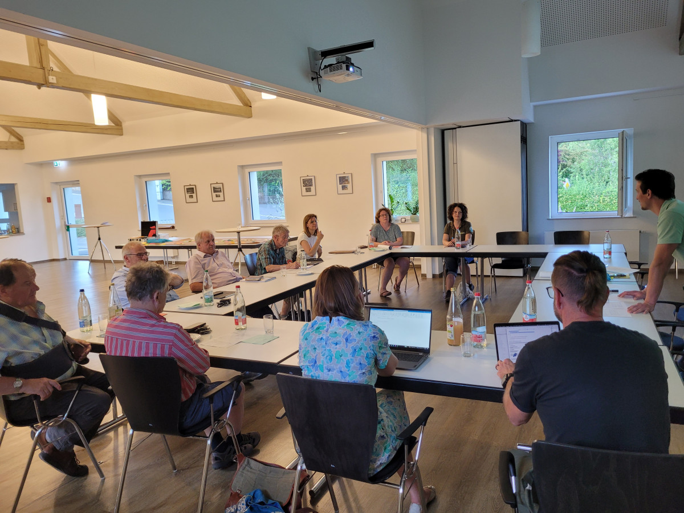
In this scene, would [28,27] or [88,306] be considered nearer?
[28,27]

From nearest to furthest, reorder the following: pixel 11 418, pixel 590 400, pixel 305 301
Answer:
pixel 590 400 < pixel 11 418 < pixel 305 301

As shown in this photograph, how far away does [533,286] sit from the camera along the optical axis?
3.57m

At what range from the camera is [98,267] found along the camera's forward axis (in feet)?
37.4

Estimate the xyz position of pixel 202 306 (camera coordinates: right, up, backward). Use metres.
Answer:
(-1.01, -0.36, -3.53)

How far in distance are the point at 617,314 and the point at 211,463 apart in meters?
2.37

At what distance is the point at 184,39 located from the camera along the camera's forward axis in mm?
3205

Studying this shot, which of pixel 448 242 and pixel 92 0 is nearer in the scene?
pixel 92 0

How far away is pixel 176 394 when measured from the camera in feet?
6.78

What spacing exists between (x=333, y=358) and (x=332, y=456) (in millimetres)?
351

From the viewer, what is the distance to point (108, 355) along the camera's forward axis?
2.11m

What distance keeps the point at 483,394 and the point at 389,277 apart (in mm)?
4986

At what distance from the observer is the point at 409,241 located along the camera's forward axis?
717 cm

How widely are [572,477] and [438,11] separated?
7072 millimetres

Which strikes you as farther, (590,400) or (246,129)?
(246,129)

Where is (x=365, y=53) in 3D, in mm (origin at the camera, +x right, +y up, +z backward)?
(257, 2264, -5430)

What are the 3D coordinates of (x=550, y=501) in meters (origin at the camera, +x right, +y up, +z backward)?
(0.55, -0.65, -1.29)

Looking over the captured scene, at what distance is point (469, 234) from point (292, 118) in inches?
175

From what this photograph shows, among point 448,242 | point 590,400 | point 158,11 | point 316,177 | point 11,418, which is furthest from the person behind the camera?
point 316,177

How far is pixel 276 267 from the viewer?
505 cm

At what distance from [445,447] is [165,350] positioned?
63.7 inches

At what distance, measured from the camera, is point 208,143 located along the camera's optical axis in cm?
1016

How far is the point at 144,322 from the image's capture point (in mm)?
2217
